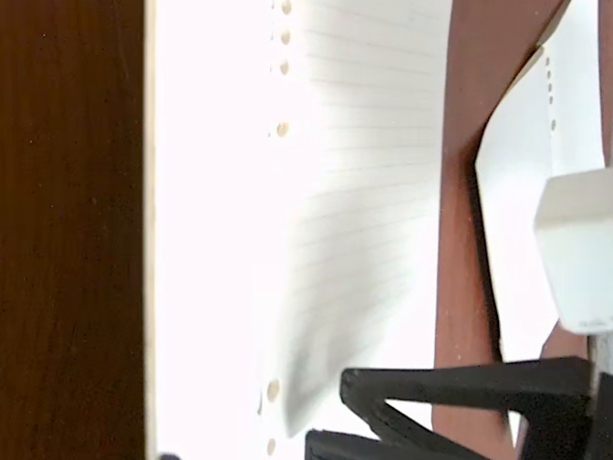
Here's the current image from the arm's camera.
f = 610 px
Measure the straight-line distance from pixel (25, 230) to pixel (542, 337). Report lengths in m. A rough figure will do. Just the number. 0.45
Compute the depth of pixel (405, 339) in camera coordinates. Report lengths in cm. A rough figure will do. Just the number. 32
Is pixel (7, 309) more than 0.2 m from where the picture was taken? No.
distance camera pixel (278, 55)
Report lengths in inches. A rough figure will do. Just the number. 8
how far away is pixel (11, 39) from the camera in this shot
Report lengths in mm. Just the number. 123
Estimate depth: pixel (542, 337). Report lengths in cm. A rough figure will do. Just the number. 52
